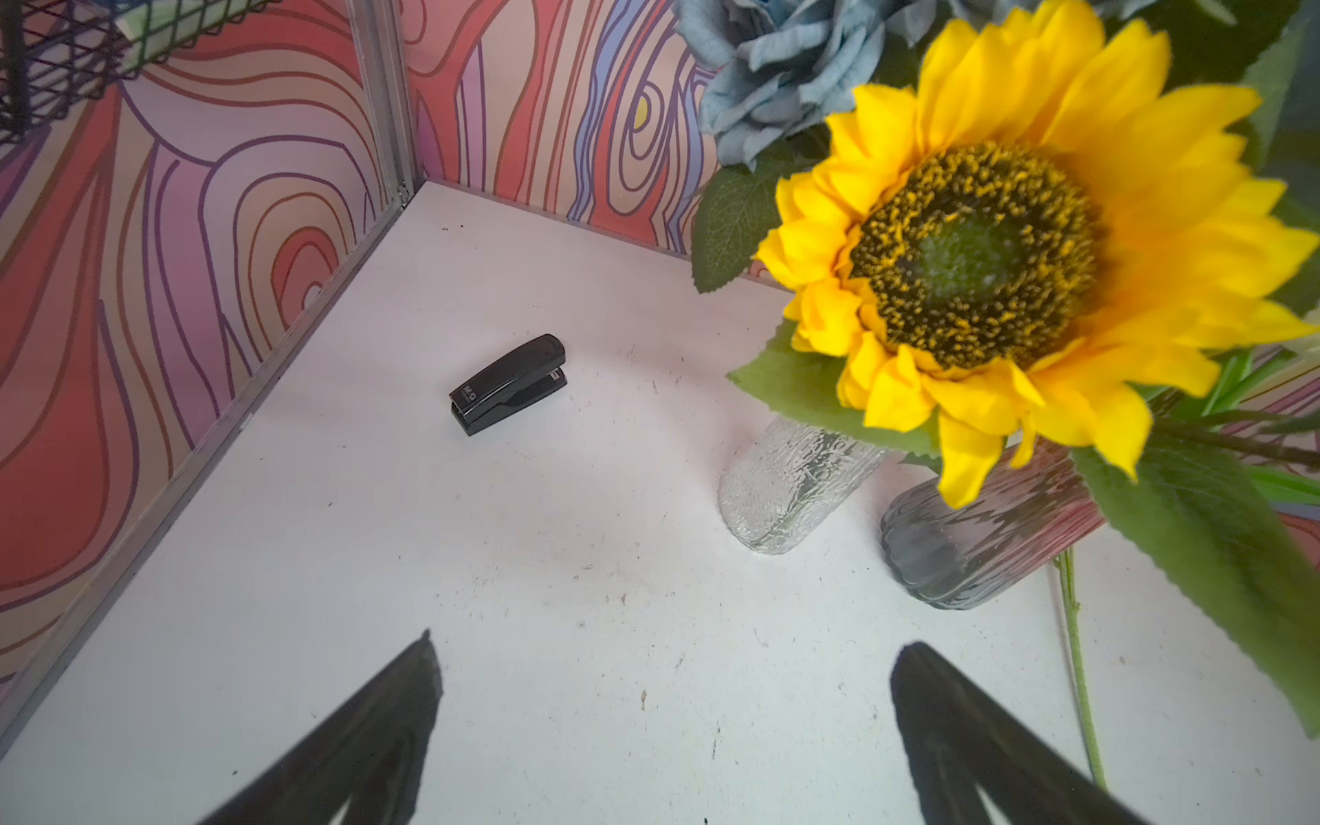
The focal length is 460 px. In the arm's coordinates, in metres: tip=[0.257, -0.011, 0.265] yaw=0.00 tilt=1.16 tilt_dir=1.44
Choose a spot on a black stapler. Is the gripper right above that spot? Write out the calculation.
Black stapler: pixel (524, 376)
Spot straight below the gripper: (547, 753)
Offset right in the image ~ -0.059 m
Offset up in the image ~ 0.241 m
Image right, in the arm's axes = (cos(yaw), sin(yaw)) = (cos(0.00), sin(0.00)) = (1.000, 0.000)
Image up, in the arm's axes = (-sin(yaw), cos(yaw)) = (0.000, 1.000)
Move = offset right * image right + offset up * image up = -0.059 * (1.000, 0.000) + 0.241 * (0.000, 1.000) = (-0.059, 0.241) m
Goal = tip + move = (0.257, -0.011) + (-0.059, 0.241) = (0.198, 0.230) m
Distance to move = sqrt((-0.059)**2 + 0.241**2) = 0.248 m
Lined up (within 0.02 m)? 0.248 >= 0.02, so no
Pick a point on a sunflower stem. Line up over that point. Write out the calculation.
Sunflower stem: pixel (1184, 431)
Spot straight below the gripper: (547, 753)
Offset right in the image ~ 0.178 m
Offset up in the image ~ 0.072 m
Image right, in the arm's axes = (cos(yaw), sin(yaw)) = (cos(0.00), sin(0.00)) = (1.000, 0.000)
Image up, in the arm's axes = (-sin(yaw), cos(yaw)) = (0.000, 1.000)
Move = offset right * image right + offset up * image up = 0.178 * (1.000, 0.000) + 0.072 * (0.000, 1.000) = (0.178, 0.072) m
Goal = tip + move = (0.257, -0.011) + (0.178, 0.072) = (0.435, 0.061) m
Distance to move = sqrt(0.178**2 + 0.072**2) = 0.192 m
Lined up before the move (within 0.02 m)? 0.192 >= 0.02, so no
